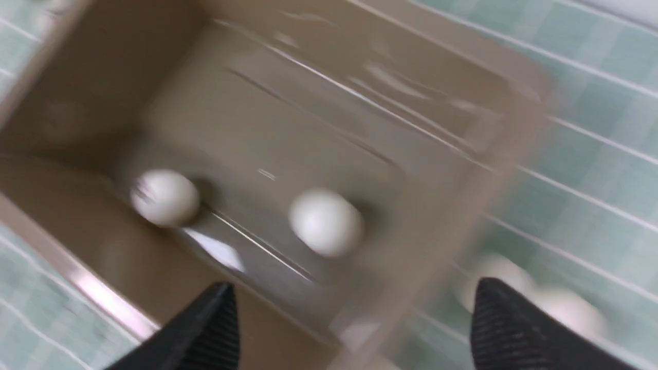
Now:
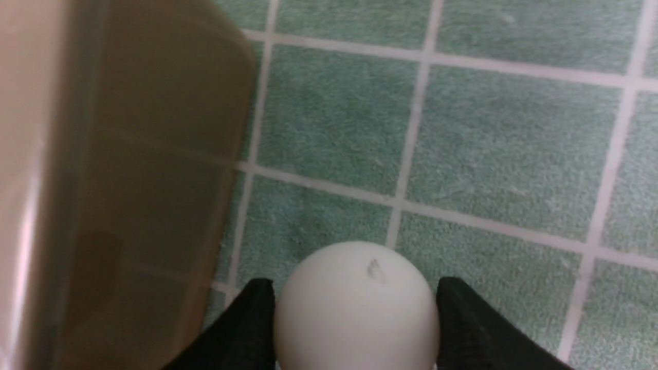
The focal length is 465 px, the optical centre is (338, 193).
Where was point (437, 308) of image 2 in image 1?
on the gripper
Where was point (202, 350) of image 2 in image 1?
on the gripper
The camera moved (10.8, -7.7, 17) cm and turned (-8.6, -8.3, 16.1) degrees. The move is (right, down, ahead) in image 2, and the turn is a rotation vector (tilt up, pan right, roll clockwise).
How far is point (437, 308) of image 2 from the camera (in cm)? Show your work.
Match in image 1: it moves with the camera, so can't triangulate
Depth by eye ~ 11.2 cm
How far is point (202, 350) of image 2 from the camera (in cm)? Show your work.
Match in image 1: it moves with the camera, so can't triangulate
Depth by eye ~ 8.4 cm
